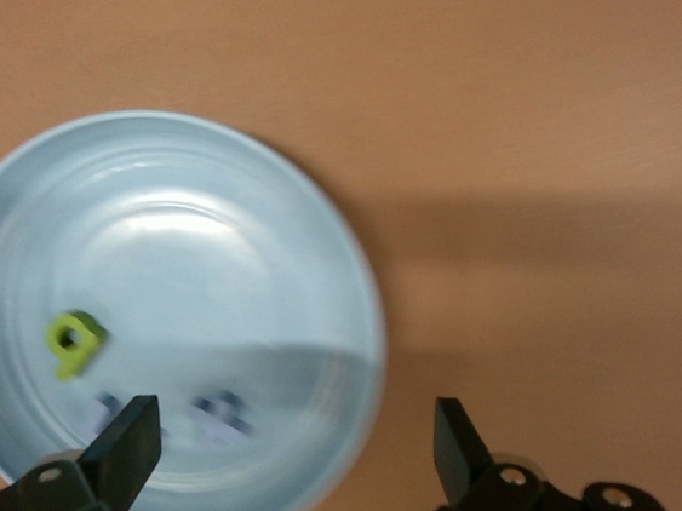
Which is nearer the fingertip pads, the yellow-green letter at pixel column 74, row 340 or the bright blue plastic plate at pixel column 7, row 241?
the yellow-green letter
